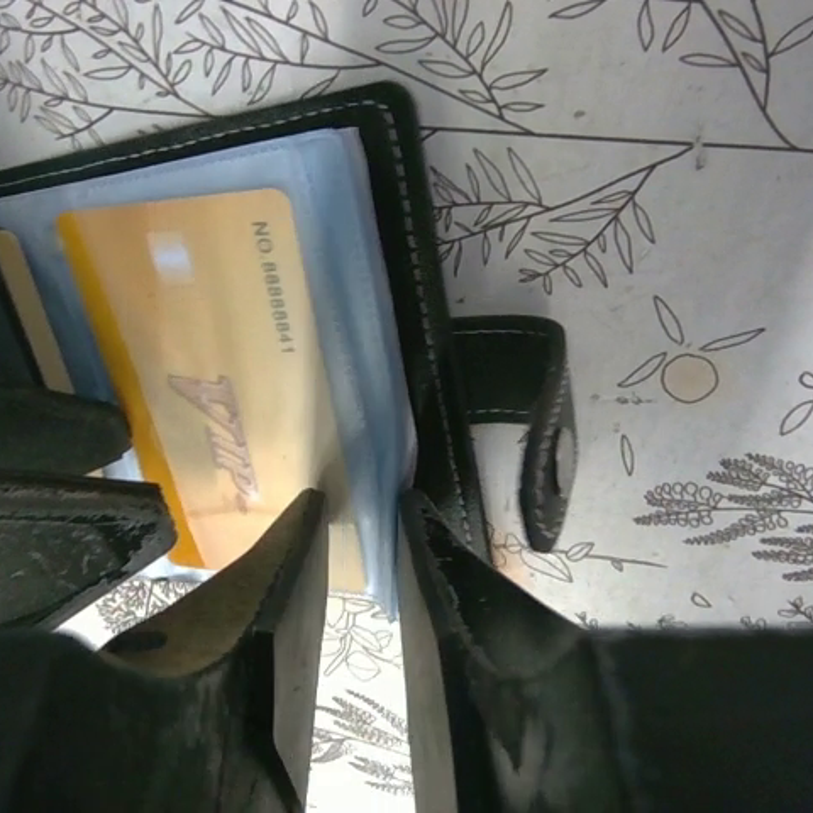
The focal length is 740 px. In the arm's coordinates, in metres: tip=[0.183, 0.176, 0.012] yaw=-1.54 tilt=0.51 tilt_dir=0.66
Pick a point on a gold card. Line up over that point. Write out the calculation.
Gold card: pixel (185, 263)
Where the gripper would land: (360, 504)
Gap right in the picture ≈ -0.034 m
Gap up in the picture ≈ 0.047 m
Picture right, in the arm's axes = (cos(yaw), sin(yaw)) = (cos(-1.54), sin(-1.54)) = (0.031, -1.000)
Picture up, in the arm's axes = (-sin(yaw), cos(yaw)) = (1.000, 0.031)
Move = gap right × picture right + gap up × picture up = -0.034 × (0.031, -1.000) + 0.047 × (1.000, 0.031) = (0.046, 0.035) m
Goal = tip + move = (0.183, 0.176) + (0.046, 0.035) = (0.229, 0.211) m
Distance to move = √(0.046² + 0.035²) = 0.058 m
Lined up already (within 0.02 m)? 0.058 ≥ 0.02, so no
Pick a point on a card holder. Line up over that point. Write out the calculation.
Card holder: pixel (485, 365)
Where the gripper would land: (360, 504)
Gap right in the picture ≈ 0.023 m
Gap up in the picture ≈ 0.030 m
Picture right, in the arm's axes = (cos(yaw), sin(yaw)) = (cos(-1.54), sin(-1.54)) = (0.031, -1.000)
Picture up, in the arm's axes = (-sin(yaw), cos(yaw)) = (1.000, 0.031)
Move = gap right × picture right + gap up × picture up = 0.023 × (0.031, -1.000) + 0.030 × (1.000, 0.031) = (0.031, -0.022) m
Goal = tip + move = (0.183, 0.176) + (0.031, -0.022) = (0.214, 0.154) m
Distance to move = √(0.031² + (-0.022)²) = 0.038 m
Lined up already (within 0.02 m)? 0.038 ≥ 0.02, so no
